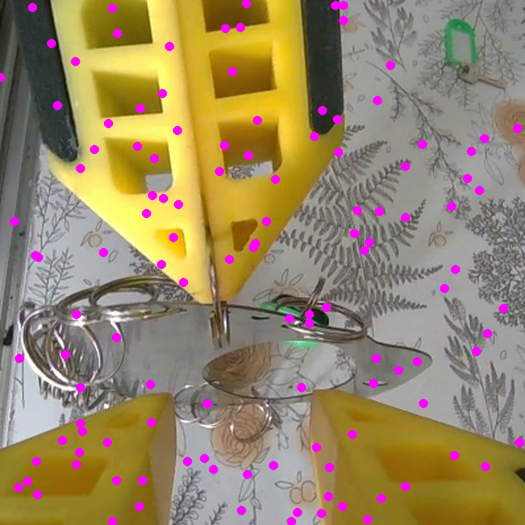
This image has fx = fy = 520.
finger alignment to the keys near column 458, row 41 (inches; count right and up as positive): 6.5, 1.3
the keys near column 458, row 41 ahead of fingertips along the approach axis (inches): 12.9
